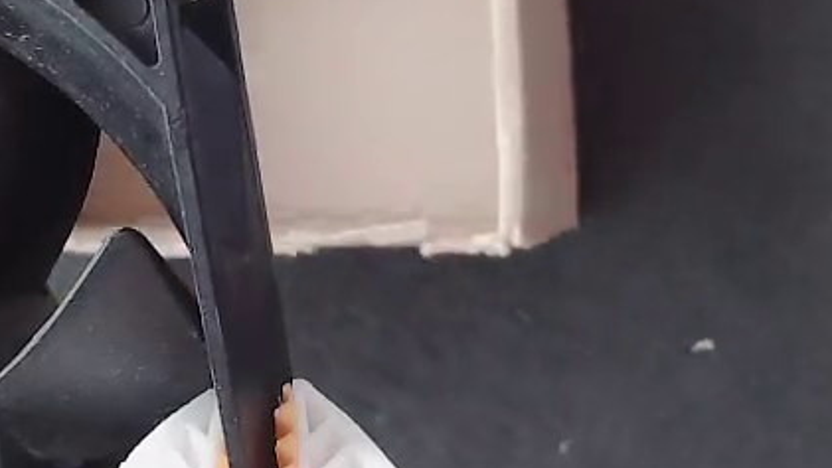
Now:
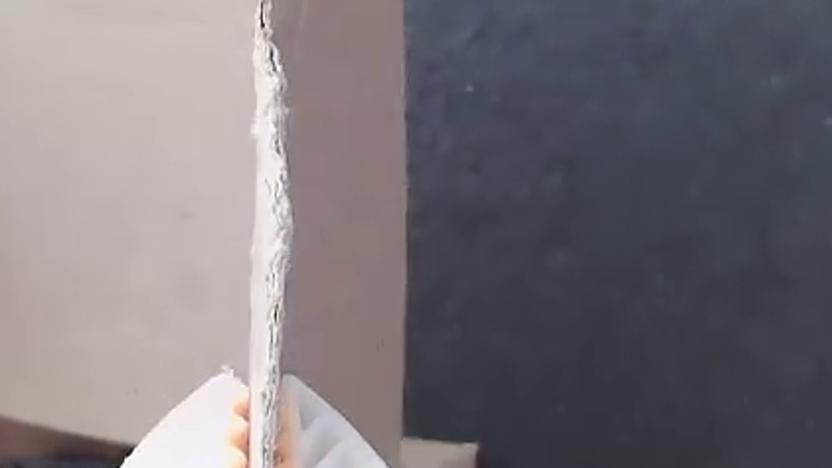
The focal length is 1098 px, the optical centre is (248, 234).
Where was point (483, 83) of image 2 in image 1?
out of view
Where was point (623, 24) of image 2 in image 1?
out of view
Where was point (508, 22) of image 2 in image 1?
out of view
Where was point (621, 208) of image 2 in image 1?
out of view
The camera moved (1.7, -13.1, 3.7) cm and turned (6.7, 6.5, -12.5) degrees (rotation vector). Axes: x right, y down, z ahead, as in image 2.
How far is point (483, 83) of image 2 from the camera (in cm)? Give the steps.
In image 1: out of view, so can't triangulate
Estimated depth ~ 29.0 cm
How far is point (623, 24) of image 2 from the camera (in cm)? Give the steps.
In image 1: out of view, so can't triangulate
Estimated depth ~ 28.1 cm
